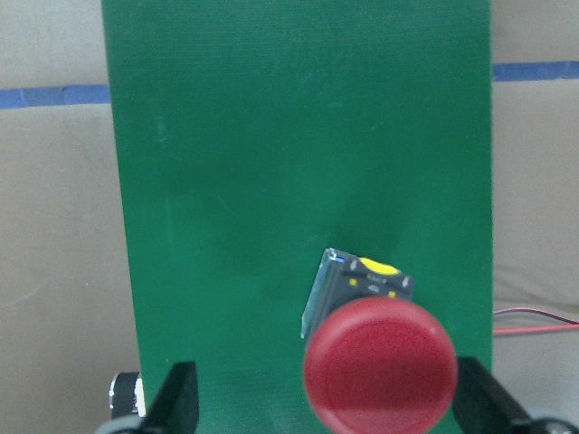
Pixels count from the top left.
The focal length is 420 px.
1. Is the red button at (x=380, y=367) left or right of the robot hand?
Right
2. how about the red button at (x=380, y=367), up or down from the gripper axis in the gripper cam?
Up
